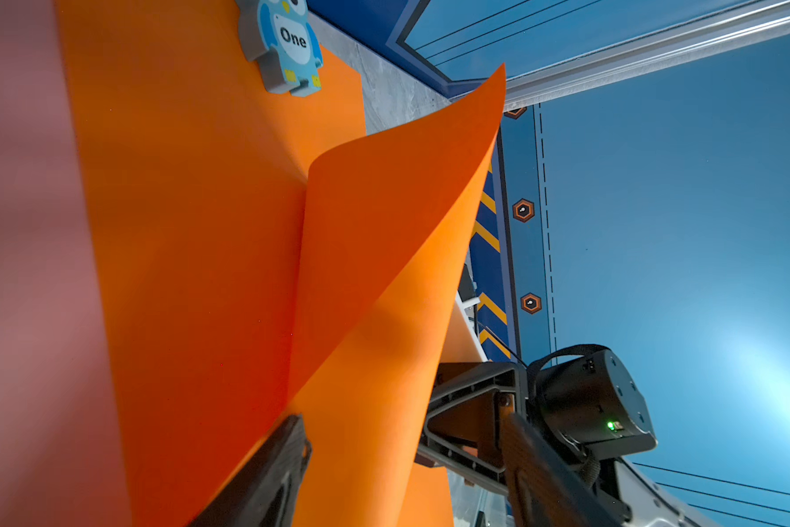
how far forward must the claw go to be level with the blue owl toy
Roughly 6.5 inches.
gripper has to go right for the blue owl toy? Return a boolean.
False
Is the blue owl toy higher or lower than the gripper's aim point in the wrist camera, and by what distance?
4.8 inches up.
